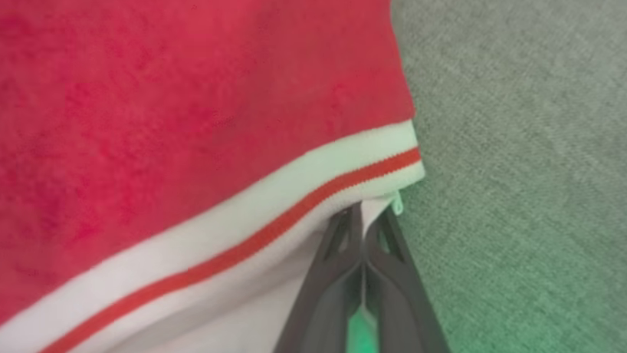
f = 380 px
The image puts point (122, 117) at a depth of 9 centimetres.
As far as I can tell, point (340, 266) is 8 centimetres from the camera.
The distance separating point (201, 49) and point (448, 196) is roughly 7 centimetres.
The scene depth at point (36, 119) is 9 centimetres.
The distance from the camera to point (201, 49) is 9 centimetres.
